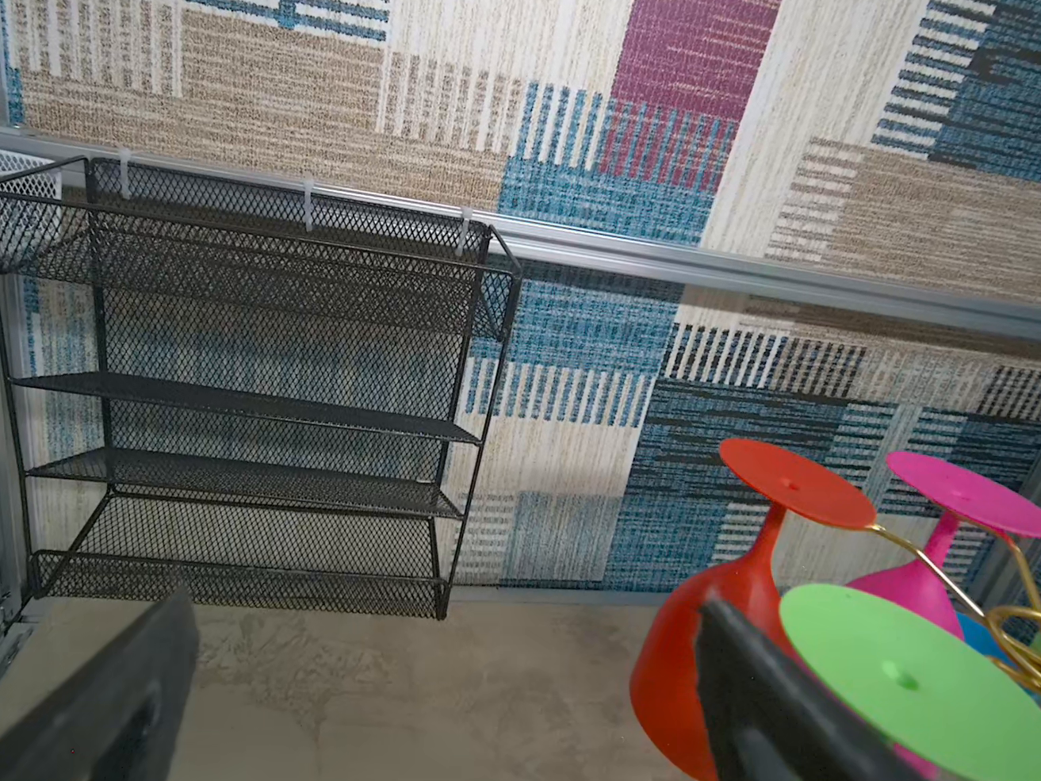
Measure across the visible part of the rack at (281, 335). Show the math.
Actual span ≈ 45.1 cm
Edges: (6, 373), (492, 400)
Span in pixels = √((492 − 6)² + (400 − 373)²) = 487 px
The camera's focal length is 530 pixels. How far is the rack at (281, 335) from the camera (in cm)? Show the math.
Distance = focal length × actual span ÷ span in pixels = 530 × 45.1 ÷ 487 = 49.1 cm
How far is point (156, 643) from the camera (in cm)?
8.0
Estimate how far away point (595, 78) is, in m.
0.47
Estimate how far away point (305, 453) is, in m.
0.53
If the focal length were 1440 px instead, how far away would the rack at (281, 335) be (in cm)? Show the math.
Distance = focal length × actual span ÷ span in pixels = 1440 × 45.1 ÷ 487 = 133.4 cm
